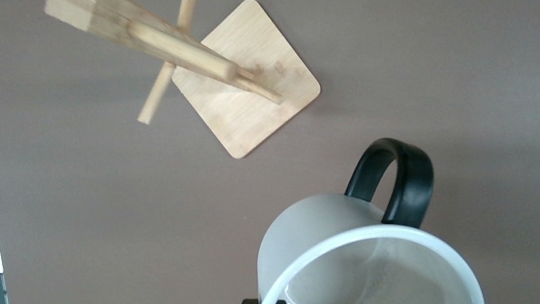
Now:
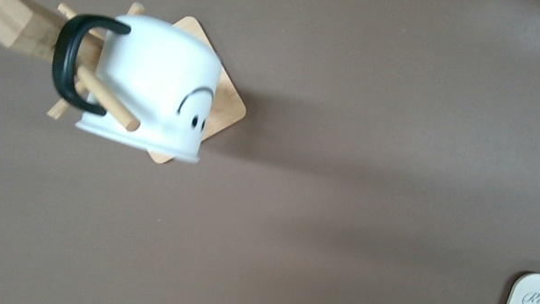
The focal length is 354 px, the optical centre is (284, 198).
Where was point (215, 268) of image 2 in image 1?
hidden
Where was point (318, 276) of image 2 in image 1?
hidden
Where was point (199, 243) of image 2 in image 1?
hidden
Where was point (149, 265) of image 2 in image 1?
[241, 265]
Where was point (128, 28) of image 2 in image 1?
moved
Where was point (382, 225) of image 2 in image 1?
[494, 192]
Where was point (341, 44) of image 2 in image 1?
out of view
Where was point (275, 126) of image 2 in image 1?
[354, 98]
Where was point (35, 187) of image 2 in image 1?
[125, 201]
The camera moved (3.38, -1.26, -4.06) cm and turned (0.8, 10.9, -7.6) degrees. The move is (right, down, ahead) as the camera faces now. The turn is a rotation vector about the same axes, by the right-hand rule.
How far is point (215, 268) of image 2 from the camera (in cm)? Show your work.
In image 1: hidden, so can't triangulate
Estimated depth ≈ 57.3 cm
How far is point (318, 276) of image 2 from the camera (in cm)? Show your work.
In image 1: hidden, so can't triangulate
Estimated depth ≈ 57.8 cm
